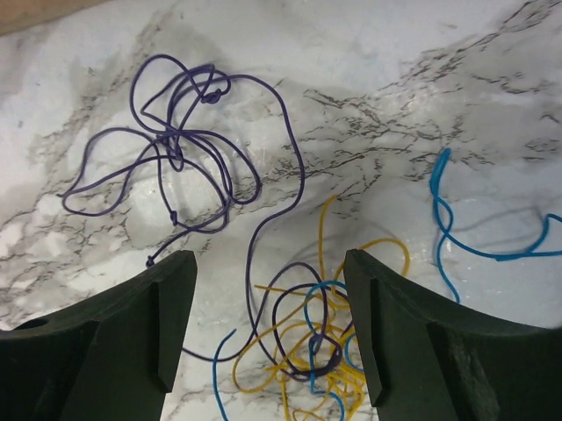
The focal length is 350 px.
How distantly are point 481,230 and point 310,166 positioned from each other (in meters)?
0.094

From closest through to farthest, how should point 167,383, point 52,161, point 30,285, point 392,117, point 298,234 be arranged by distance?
point 167,383
point 392,117
point 298,234
point 52,161
point 30,285

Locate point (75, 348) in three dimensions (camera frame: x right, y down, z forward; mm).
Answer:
(-38, 25, 63)

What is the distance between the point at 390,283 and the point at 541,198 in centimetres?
11.9

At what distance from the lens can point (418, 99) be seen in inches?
6.62

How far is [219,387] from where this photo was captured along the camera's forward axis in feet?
0.738

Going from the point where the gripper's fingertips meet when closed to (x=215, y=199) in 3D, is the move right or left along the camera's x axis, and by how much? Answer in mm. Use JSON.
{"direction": "left", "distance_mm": 33}

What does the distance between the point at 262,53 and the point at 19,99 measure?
6.16 inches

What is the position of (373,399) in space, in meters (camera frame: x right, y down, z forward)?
(0.028, 0.057, 0.105)

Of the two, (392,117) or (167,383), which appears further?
(392,117)

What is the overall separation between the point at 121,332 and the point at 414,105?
0.519 ft

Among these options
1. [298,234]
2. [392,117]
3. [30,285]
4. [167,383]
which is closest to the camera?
[167,383]

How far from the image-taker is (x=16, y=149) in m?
0.219

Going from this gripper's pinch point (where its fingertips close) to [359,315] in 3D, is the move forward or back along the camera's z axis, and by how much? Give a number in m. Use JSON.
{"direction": "back", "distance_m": 0.025}

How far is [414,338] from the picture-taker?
0.234ft

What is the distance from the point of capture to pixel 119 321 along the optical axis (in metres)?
0.080

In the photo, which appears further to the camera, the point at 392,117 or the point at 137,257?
the point at 137,257

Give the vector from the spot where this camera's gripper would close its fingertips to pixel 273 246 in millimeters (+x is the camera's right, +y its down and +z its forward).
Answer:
(0, 0, 49)

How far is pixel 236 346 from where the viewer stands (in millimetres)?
216

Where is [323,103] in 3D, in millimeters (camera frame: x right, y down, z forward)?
(21, -56, 177)

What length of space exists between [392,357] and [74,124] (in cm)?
21.6

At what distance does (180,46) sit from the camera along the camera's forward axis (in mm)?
185

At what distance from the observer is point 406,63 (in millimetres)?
166

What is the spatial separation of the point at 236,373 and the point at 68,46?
22.2 cm

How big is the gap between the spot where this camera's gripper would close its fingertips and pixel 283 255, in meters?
0.050

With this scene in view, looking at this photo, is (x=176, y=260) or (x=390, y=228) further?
(x=390, y=228)

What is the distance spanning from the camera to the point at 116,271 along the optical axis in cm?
22.2
